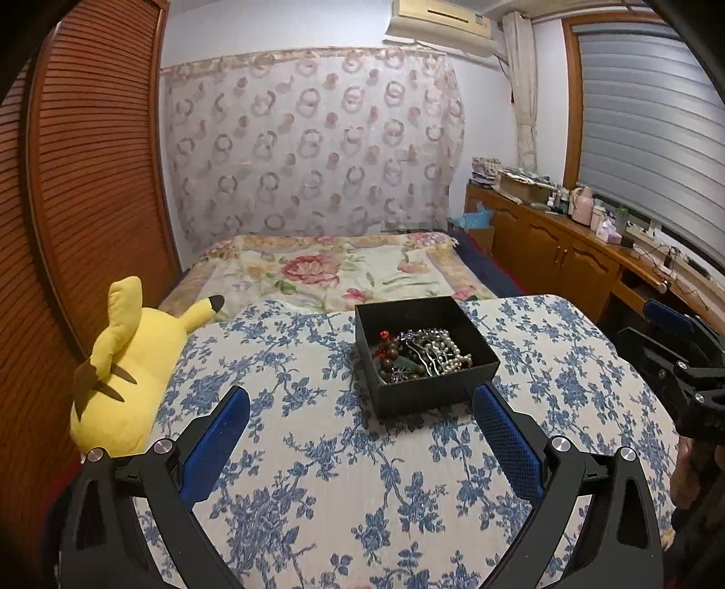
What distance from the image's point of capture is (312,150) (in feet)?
5.837

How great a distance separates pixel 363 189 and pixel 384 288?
128.9 cm

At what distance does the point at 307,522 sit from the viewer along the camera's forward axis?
0.174 metres

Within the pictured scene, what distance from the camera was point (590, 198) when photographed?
1.171 metres

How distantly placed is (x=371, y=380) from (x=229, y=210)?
2.072m

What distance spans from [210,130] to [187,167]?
0.332 m

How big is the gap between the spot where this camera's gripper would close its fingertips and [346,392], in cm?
17.3

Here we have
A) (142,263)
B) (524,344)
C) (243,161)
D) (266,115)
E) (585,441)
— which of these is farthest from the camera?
(243,161)

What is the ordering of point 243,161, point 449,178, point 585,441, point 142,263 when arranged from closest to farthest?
1. point 585,441
2. point 142,263
3. point 243,161
4. point 449,178

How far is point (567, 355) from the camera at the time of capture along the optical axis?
329 millimetres

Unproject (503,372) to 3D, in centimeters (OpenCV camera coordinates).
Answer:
(17.7, 8.1, 31.2)

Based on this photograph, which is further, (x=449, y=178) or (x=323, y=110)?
(x=449, y=178)

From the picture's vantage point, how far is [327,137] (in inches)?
68.77

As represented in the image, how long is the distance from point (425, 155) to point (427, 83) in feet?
2.039

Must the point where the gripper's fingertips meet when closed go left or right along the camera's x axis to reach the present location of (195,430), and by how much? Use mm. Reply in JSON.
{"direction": "left", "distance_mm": 54}

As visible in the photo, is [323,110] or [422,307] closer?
[422,307]

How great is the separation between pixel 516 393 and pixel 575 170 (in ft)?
6.684

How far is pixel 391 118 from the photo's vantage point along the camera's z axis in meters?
1.725

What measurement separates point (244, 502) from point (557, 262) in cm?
171.4

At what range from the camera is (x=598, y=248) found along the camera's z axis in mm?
998

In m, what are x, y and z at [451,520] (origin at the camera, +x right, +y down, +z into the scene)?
(0.074, 0.176, 0.172)

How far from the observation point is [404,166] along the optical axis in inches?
76.77

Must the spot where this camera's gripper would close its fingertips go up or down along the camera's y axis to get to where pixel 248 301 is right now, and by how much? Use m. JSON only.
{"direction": "up", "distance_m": 0.059}

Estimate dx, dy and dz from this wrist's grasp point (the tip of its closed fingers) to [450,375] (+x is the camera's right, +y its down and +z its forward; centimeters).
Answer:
(8.1, 2.7, 11.2)

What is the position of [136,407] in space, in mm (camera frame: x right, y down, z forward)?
(-412, 182, 360)

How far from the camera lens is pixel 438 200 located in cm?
212.0

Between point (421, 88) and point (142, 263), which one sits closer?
point (142, 263)
